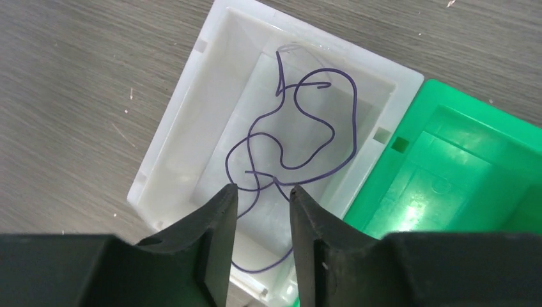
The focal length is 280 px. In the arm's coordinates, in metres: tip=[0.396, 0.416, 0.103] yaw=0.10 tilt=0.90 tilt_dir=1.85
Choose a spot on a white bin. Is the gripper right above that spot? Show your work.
White bin: pixel (222, 96)
Spot straight below the gripper: (285, 179)
Gap right in the image: about -0.042 m
Gap up in the image: about 0.063 m
Image right, in the arm's axes = (cos(yaw), sin(yaw)) = (cos(0.10), sin(0.10)) = (0.995, 0.100)
Image up, in the arm's axes = (-sin(yaw), cos(yaw)) = (-0.100, 0.995)
Move = gap right * image right + gap up * image up = -0.042 * (0.995, 0.100) + 0.063 * (-0.100, 0.995) = (-0.048, 0.058) m
New position = tip + move = (0.396, 0.416) + (-0.048, 0.058) = (0.348, 0.474) m
Length of the move = sqrt((-0.048)^2 + 0.058^2) = 0.075 m
Lined up (within 0.02 m)? 0.075 >= 0.02, so no
